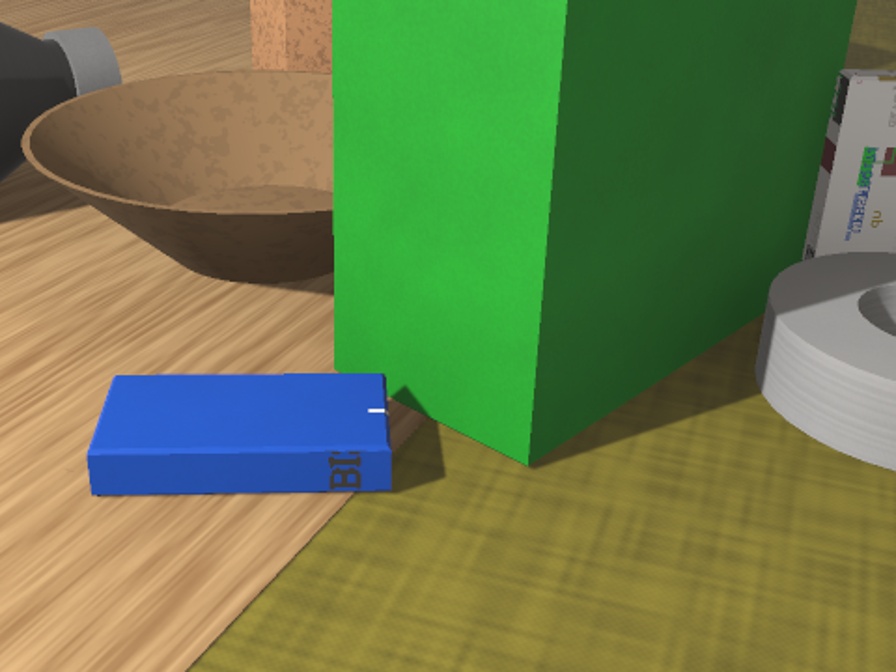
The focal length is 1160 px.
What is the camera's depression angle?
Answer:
27 deg
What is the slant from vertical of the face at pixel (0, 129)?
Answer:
5 deg
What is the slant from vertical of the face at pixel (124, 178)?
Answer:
47 deg
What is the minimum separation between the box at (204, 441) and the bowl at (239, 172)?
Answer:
0.04 m
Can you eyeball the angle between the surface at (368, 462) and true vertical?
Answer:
0 deg
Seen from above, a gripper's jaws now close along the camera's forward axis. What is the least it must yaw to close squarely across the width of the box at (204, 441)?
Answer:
5 deg
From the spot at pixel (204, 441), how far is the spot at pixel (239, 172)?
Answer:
0.15 m
